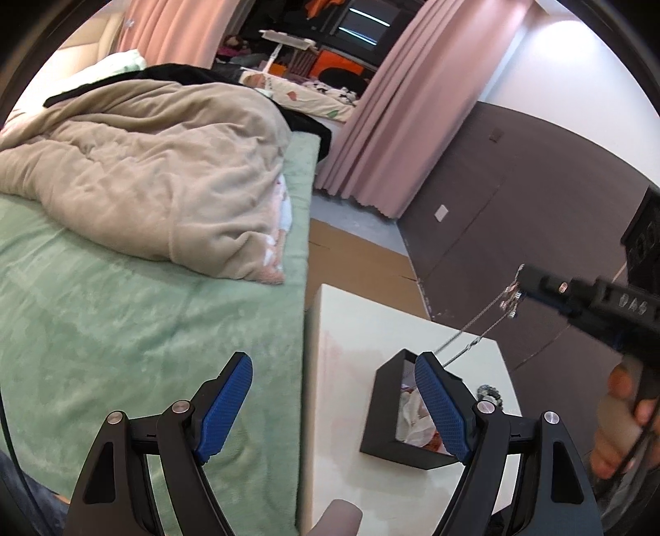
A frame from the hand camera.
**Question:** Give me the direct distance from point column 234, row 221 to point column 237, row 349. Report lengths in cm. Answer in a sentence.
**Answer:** The direct distance between point column 234, row 221 and point column 237, row 349 works out to 16.9 cm.

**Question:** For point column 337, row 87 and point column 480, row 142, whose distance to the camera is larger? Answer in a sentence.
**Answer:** Checking point column 337, row 87 against point column 480, row 142, the farther from the camera turns out to be point column 337, row 87.

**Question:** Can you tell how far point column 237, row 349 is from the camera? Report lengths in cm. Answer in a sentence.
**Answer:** Relative to the camera, point column 237, row 349 sits at a depth of 25.3 cm.

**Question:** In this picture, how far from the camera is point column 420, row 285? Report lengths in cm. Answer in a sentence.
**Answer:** The image puts point column 420, row 285 at a depth of 140.2 cm.

